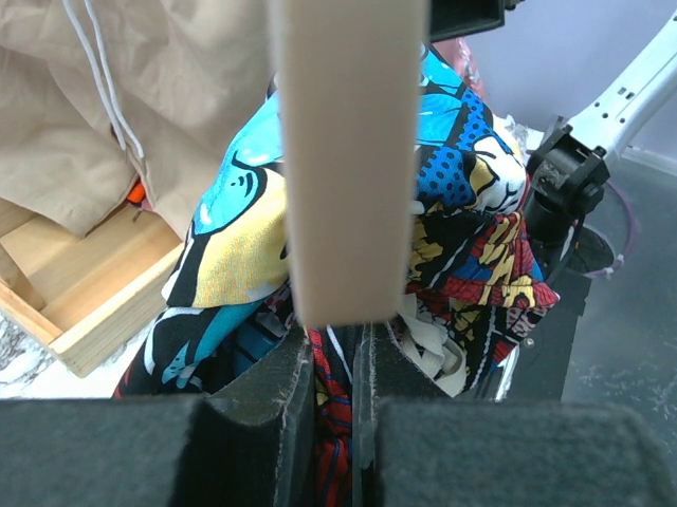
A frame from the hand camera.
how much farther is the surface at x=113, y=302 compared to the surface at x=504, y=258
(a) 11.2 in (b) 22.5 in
a
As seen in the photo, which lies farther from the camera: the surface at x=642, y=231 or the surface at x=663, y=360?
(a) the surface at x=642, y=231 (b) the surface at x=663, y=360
a
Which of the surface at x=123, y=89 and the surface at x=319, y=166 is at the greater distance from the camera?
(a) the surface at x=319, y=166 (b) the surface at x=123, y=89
b
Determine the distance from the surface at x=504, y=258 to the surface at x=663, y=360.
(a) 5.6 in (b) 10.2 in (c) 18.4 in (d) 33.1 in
c
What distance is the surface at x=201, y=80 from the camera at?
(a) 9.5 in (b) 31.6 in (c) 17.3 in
c
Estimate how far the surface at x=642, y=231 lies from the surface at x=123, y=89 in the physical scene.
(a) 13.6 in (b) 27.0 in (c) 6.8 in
b
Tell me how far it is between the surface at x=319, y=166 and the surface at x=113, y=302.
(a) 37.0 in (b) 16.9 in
b
